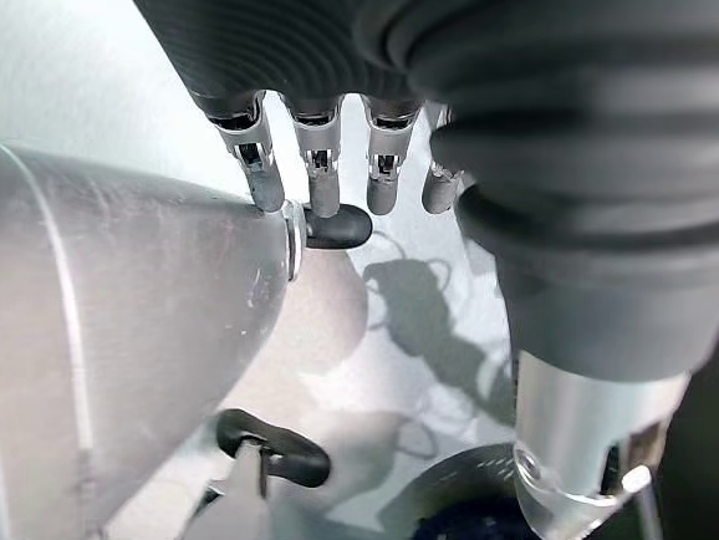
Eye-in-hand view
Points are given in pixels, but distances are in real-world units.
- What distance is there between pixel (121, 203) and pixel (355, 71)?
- roughly 0.057 m
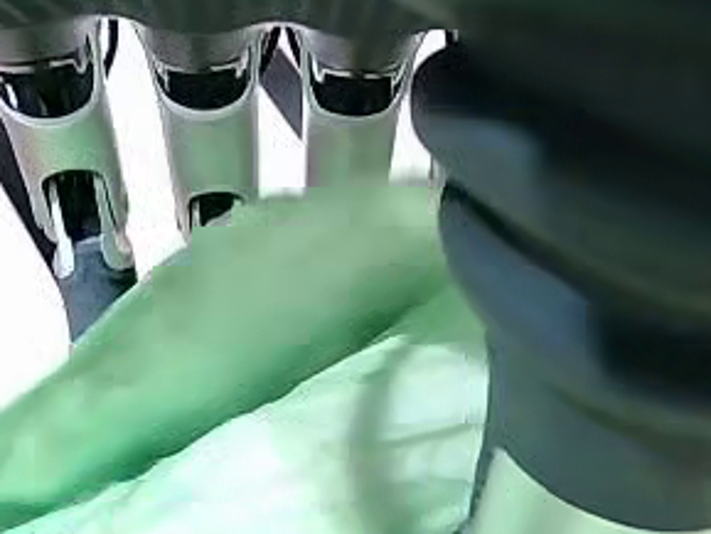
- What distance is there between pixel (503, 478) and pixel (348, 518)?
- roughly 0.039 m
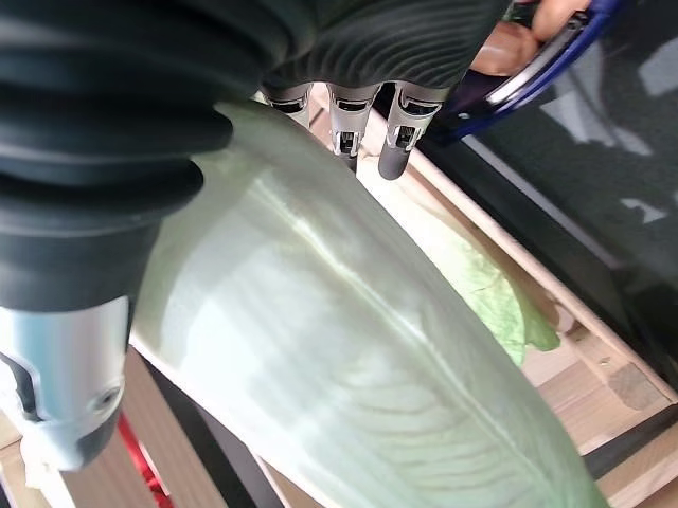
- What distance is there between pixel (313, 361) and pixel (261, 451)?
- roughly 0.032 m
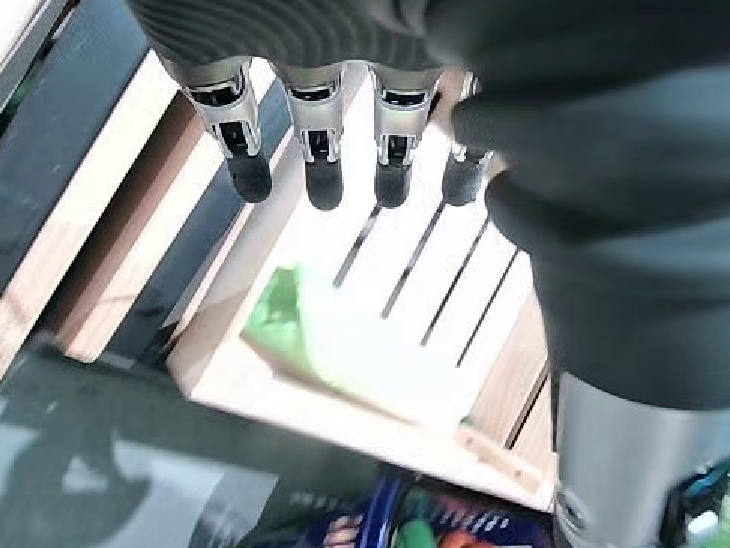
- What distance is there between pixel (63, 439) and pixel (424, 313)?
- roughly 0.489 m
